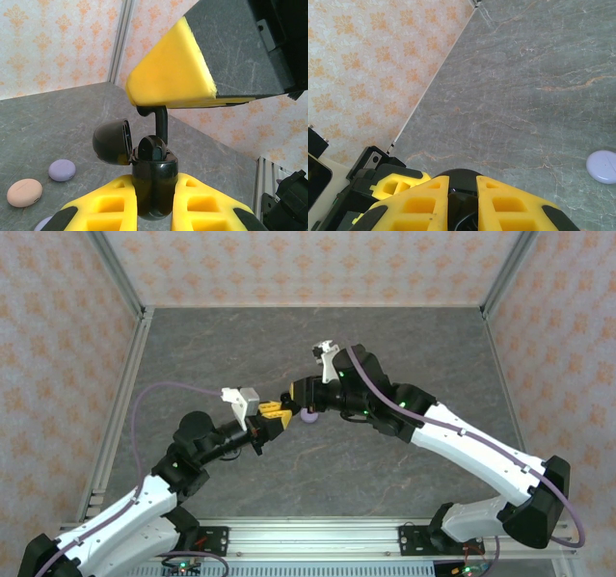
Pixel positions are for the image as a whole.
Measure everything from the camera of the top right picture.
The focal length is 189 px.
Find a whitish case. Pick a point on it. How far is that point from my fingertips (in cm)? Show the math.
Where the fingertips would meet: at (464, 184), depth ≈ 9.3 cm
Whitish case: at (602, 166), depth ≈ 27.9 cm
Ahead = object depth − fingertip depth = 27.9 − 9.3 = 18.6 cm
Right of the fingertips ≈ 20.7 cm
Down from the fingertips ≈ 4.4 cm
Total distance = √(ahead² + right² + down²) = √(18.6² + 20.7² + 4.4²) = 28.2 cm
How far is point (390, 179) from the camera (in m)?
0.14
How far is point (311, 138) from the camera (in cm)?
12.6
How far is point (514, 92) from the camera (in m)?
0.45
